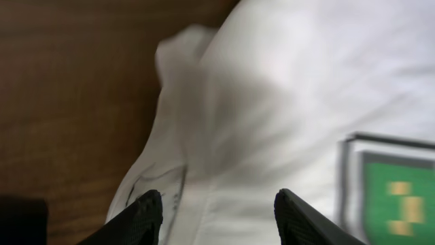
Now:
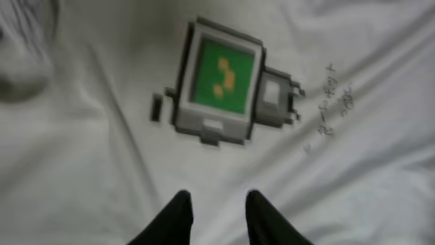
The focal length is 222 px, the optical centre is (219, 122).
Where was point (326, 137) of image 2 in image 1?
out of view
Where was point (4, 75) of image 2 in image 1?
out of view
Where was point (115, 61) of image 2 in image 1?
out of view
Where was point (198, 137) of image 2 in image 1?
out of view
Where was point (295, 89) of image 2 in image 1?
out of view
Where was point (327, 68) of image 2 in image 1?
out of view
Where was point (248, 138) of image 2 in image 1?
out of view
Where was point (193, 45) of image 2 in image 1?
out of view
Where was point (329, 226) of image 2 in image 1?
out of view
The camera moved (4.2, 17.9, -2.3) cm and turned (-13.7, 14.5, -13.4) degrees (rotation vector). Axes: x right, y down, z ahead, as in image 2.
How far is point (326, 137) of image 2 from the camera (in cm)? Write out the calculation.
Match in image 1: out of view, so can't triangulate
Depth by eye ≈ 25.9 cm
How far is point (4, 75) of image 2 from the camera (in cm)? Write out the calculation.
Match in image 1: out of view, so can't triangulate
Depth by eye ≈ 16.6 cm
